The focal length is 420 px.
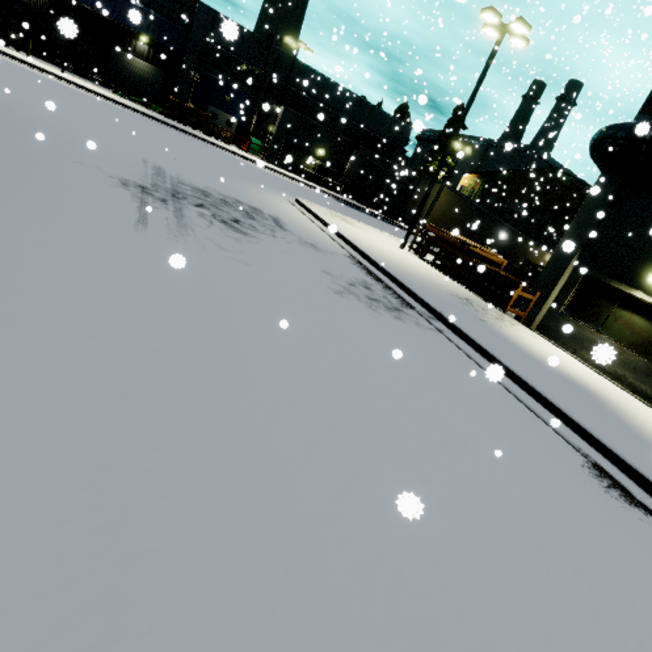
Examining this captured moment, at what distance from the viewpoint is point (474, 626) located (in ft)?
8.75

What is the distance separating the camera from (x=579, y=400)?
8044 mm

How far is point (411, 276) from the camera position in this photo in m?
13.9

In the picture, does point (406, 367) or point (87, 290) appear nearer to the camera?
point (87, 290)

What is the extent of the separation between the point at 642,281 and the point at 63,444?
584 inches

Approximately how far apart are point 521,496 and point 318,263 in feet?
26.2

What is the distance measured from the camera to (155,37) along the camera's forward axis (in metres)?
42.2

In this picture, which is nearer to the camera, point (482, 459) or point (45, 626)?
point (45, 626)

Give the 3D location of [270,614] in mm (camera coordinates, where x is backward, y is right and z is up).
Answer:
(-2282, -302, -1610)

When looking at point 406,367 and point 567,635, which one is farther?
point 406,367

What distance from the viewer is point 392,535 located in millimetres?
3155

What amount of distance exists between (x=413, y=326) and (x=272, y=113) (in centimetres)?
3999

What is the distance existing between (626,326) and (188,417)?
1372 cm

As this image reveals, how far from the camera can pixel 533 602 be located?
304 cm

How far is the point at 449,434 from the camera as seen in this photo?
16.7 feet

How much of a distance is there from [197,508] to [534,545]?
121 inches

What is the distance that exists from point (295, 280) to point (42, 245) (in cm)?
435

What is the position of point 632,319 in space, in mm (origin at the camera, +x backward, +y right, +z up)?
(-12263, 9442, 202)

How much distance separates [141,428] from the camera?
127 inches

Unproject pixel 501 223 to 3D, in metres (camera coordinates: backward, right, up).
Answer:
(-27.93, 11.92, 6.87)

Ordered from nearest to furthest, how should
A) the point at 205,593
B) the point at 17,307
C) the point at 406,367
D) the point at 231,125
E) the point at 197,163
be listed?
the point at 205,593, the point at 17,307, the point at 406,367, the point at 197,163, the point at 231,125

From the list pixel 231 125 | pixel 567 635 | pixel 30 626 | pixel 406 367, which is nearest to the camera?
pixel 30 626

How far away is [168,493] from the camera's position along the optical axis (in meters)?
2.77
